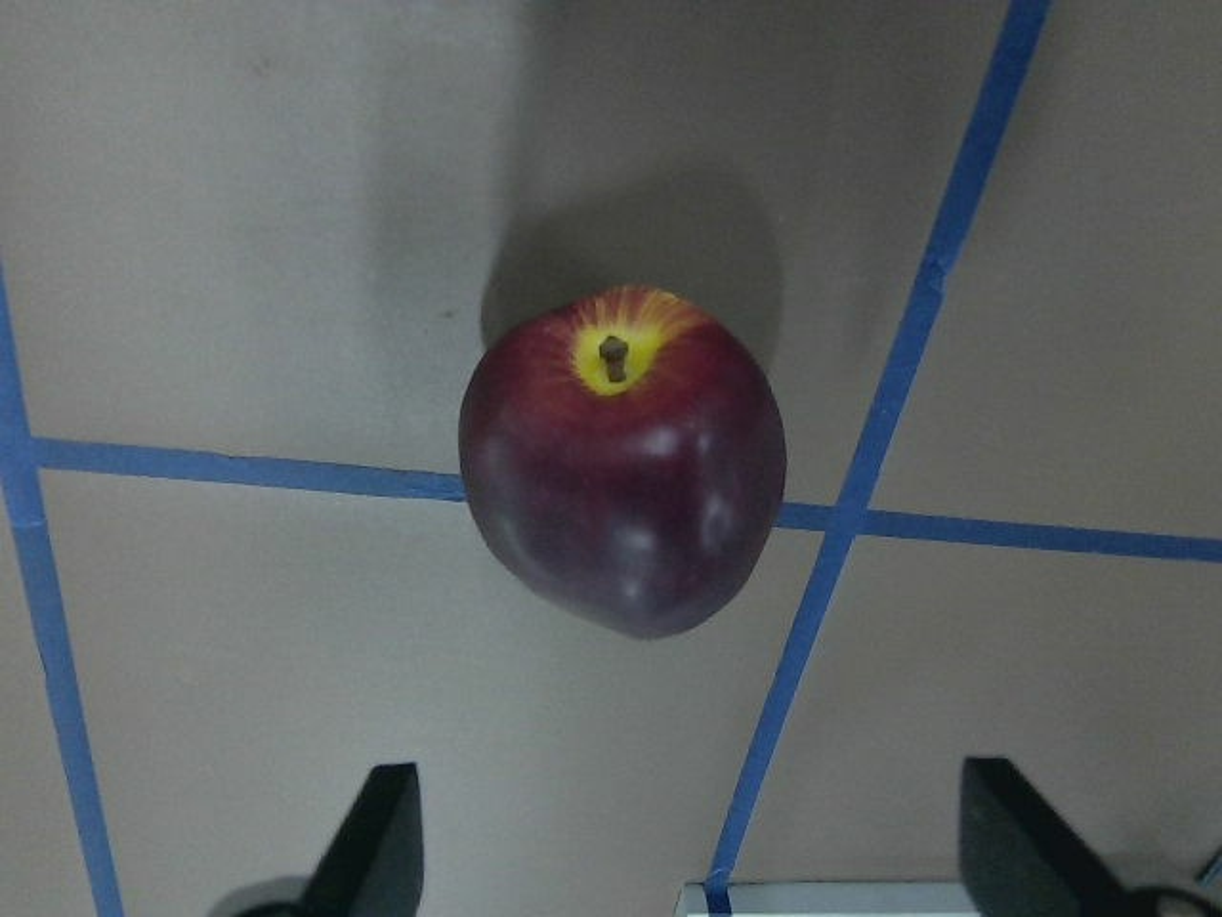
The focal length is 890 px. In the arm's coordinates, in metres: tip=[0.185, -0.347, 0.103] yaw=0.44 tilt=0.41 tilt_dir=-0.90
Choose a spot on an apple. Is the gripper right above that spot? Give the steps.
Apple: pixel (621, 434)
Spot straight below the gripper: (651, 617)
Error right in the image ≈ -0.005 m
Error up in the image ≈ 0.043 m
Image right, in the arm's axes = (cos(yaw), sin(yaw)) = (cos(0.44), sin(0.44)) = (0.905, 0.426)
Image up, in the arm's axes = (-sin(yaw), cos(yaw)) = (-0.426, 0.905)
Move = error right × image right + error up × image up = -0.005 × (0.905, 0.426) + 0.043 × (-0.426, 0.905) = (-0.023, 0.037) m
Goal = tip + move = (0.185, -0.347) + (-0.023, 0.037) = (0.162, -0.310) m
Length of the move = √((-0.023)² + 0.037²) = 0.044 m
Lined up (within 0.02 m)? 0.044 ≥ 0.02, so no
